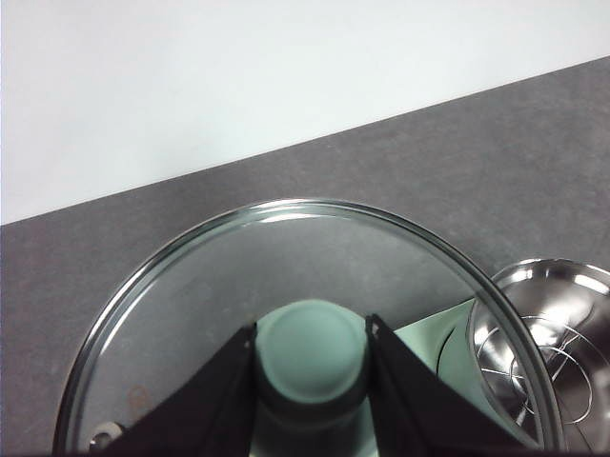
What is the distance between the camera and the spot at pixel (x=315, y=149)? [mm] 610 millimeters
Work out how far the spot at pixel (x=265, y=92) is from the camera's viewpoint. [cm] 52.9 centimeters
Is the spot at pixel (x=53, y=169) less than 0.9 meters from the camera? Yes
